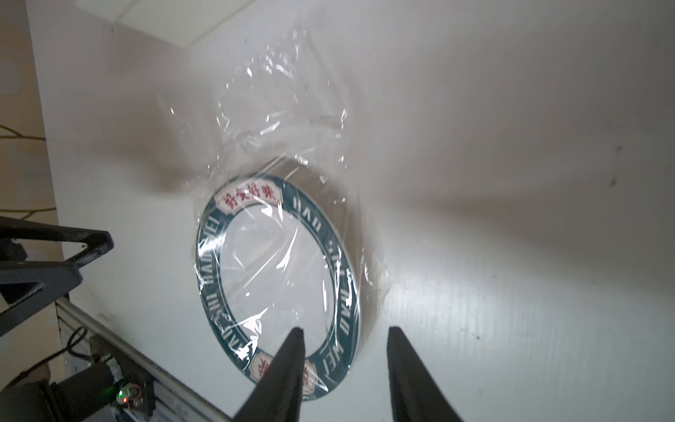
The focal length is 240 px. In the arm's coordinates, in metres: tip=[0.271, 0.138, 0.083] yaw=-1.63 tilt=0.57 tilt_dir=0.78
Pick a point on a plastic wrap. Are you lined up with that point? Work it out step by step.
Plastic wrap: at (282, 271)
Where the gripper would land: (389, 277)
Gap right in the image ≈ -0.092 m
Gap up in the image ≈ -0.010 m (as if seen from straight overhead; perspective puts the point's pixel above the landing spot)
Image right, in the arm's axes = (cos(yaw), sin(yaw)) = (cos(-1.63), sin(-1.63)) = (-0.059, -0.998)
Image up, in the arm's axes = (-sin(yaw), cos(yaw)) = (0.998, -0.059)
Move = gap right · image right + gap up · image up = -0.092 · (-0.059, -0.998) + (-0.010) · (0.998, -0.059) = (-0.005, 0.092) m
New position = tip + move = (0.271, 0.138) + (-0.005, 0.092) = (0.266, 0.230) m
Distance to move = √((-0.005)² + 0.092²) = 0.092 m
Lined up (within 0.02 m)? 0.092 ≥ 0.02, so no
